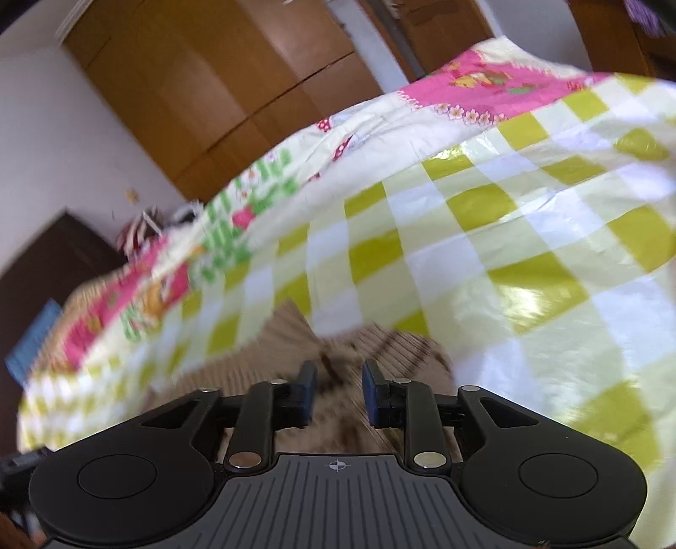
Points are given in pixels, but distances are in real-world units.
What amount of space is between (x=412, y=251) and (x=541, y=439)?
22.6 centimetres

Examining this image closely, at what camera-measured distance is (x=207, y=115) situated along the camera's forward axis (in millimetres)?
1789

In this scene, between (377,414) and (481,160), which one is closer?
(377,414)

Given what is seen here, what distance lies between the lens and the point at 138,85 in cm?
155.7

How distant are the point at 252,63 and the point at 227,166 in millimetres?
783

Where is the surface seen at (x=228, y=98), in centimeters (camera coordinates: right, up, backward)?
(-74.0, 128.7, -172.3)

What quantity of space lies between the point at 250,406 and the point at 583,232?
241 millimetres

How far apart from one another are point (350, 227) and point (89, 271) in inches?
57.35

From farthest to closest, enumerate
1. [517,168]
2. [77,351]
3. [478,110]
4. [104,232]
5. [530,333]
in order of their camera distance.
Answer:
[104,232] > [77,351] > [478,110] > [517,168] > [530,333]

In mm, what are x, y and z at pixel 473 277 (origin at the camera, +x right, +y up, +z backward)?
(97, 10, -212)

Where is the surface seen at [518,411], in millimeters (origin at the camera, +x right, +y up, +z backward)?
(47, -32, -68)

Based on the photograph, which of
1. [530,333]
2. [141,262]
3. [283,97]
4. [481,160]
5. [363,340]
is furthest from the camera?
[283,97]

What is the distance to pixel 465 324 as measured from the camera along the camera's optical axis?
195mm

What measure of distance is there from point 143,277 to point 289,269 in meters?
0.962

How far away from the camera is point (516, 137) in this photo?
296mm

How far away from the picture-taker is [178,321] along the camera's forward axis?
1.621ft

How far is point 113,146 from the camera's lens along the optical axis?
1.658 m

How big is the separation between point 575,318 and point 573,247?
2.42 inches

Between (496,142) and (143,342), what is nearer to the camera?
(496,142)

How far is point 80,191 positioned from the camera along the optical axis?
1.342 meters

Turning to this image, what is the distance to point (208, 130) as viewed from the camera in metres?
1.870

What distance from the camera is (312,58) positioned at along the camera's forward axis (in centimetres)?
158.3

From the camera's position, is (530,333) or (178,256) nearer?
(530,333)
